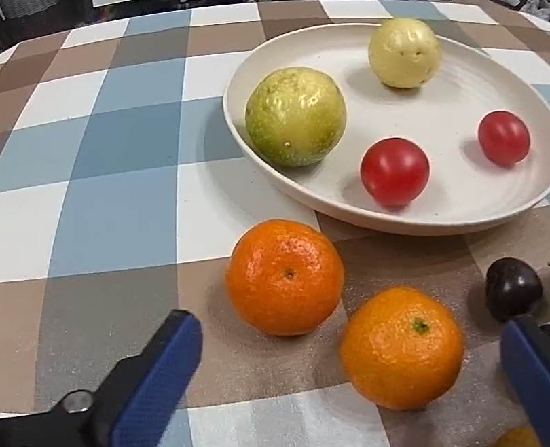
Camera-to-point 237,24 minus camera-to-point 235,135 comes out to 179 mm.
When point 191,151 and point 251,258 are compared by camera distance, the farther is point 191,151.
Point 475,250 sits 203 mm from the camera.
